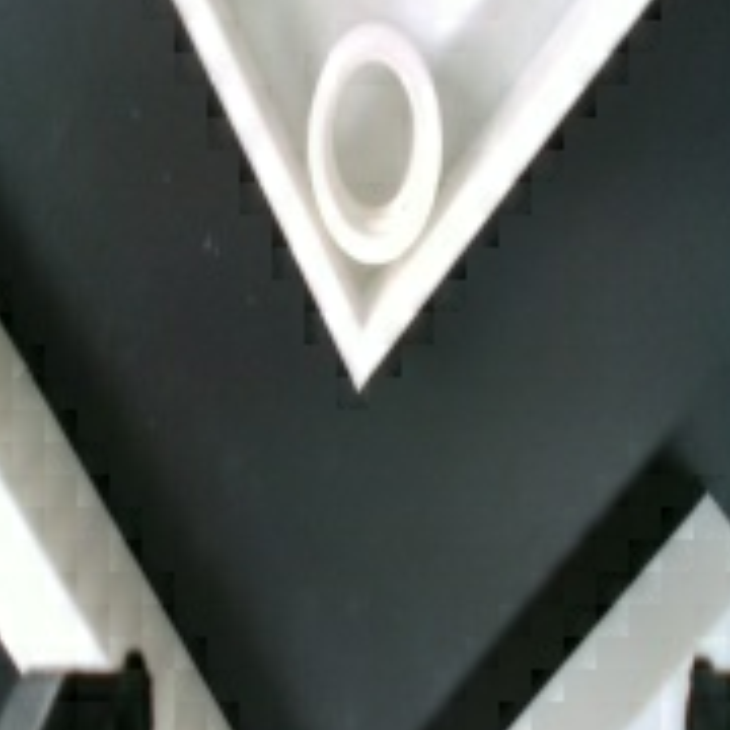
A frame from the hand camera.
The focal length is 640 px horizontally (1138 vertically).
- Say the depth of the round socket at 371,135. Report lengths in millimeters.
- Approximately 179 mm
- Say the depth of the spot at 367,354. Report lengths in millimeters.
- Approximately 160 mm
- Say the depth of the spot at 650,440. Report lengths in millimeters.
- Approximately 199 mm
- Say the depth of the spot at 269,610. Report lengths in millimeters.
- Approximately 205 mm
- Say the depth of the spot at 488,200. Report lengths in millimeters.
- Approximately 155 mm
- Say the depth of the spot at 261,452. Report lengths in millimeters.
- Approximately 196 mm
